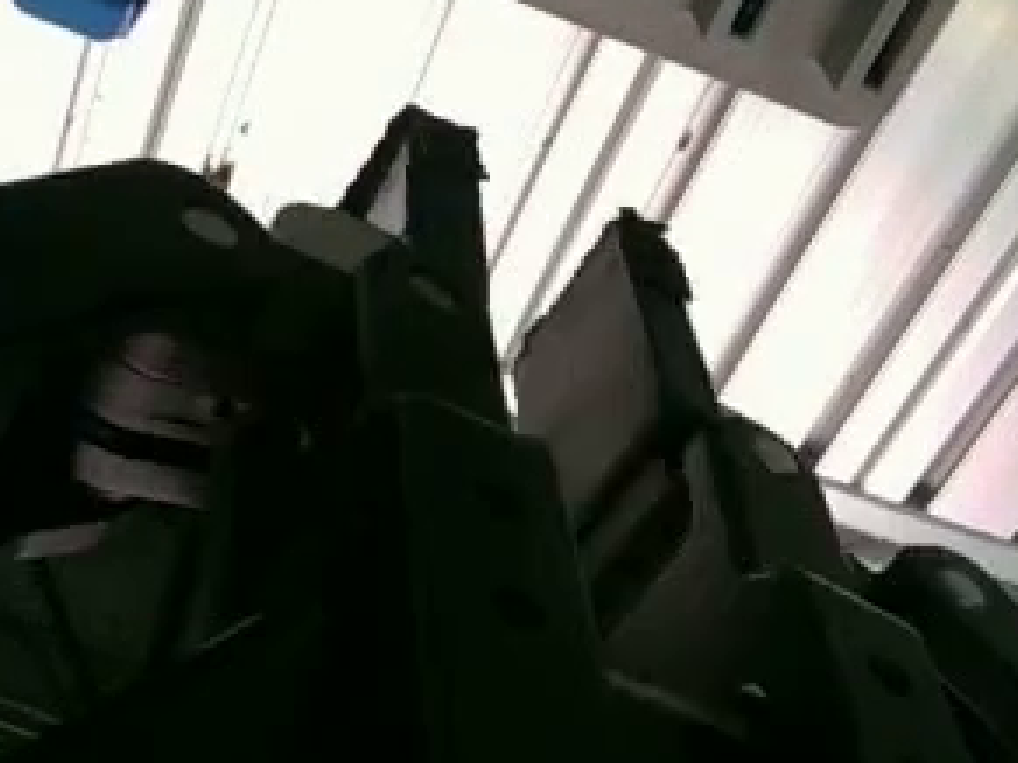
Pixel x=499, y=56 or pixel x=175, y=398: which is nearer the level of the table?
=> pixel x=499, y=56
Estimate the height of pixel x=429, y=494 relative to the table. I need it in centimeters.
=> 28.7
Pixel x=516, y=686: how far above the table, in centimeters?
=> 30.1
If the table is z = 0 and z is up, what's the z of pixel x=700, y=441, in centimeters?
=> 25.3
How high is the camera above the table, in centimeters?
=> 35.5
